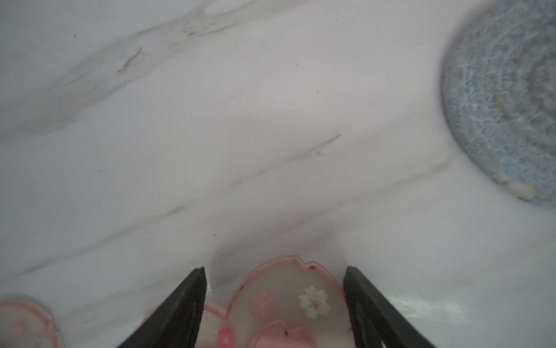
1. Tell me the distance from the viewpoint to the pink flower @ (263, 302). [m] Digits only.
0.099
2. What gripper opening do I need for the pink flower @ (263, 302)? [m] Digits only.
0.010
